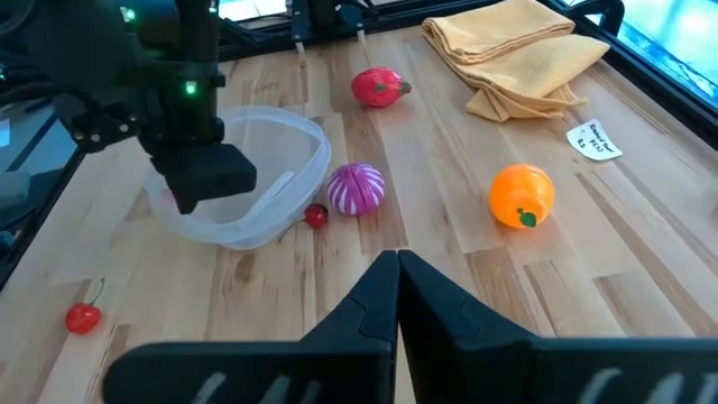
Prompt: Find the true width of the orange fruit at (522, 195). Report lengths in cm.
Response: Roughly 5.3 cm.

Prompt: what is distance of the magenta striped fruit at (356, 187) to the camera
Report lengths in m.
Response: 0.349 m, roughly.

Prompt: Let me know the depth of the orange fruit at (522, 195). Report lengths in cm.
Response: 30.7 cm from the camera.

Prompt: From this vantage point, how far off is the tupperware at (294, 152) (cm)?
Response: Around 32.2 cm.

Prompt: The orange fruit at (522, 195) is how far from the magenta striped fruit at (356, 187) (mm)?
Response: It comes to 147 mm.

